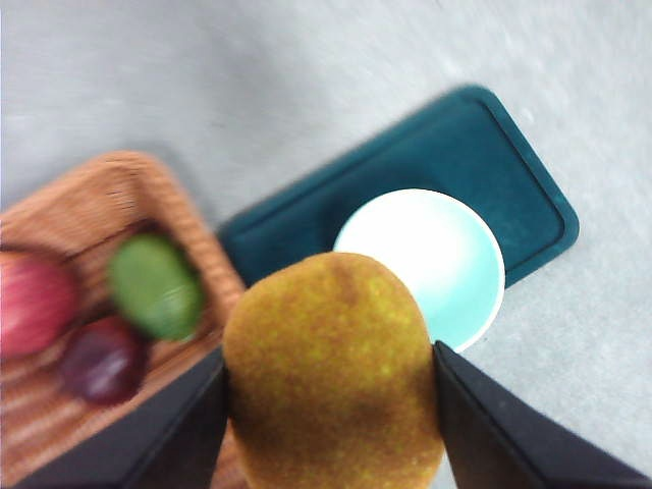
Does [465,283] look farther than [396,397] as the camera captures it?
Yes

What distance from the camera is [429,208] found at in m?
0.34

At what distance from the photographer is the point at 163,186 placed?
1.053ft

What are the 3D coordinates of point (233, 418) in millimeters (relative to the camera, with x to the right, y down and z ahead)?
(-24, 41, 110)

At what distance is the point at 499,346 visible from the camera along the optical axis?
1.243 ft

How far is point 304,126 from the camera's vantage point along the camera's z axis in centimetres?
39.8

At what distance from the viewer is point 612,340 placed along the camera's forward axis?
1.248 feet

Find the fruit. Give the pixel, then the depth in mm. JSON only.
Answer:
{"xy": [331, 372], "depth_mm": 103}

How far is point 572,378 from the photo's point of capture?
37.6 cm

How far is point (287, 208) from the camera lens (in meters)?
0.39

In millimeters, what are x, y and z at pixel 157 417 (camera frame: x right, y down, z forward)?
(-33, 32, 86)

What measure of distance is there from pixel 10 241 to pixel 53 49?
0.19m

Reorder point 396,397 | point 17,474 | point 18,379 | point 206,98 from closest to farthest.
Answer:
point 396,397, point 17,474, point 18,379, point 206,98

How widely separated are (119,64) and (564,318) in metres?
0.43

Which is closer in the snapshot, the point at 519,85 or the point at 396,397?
the point at 396,397

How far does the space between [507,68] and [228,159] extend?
10.10 inches

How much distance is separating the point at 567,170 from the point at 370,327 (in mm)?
359

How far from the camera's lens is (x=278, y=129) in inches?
15.63
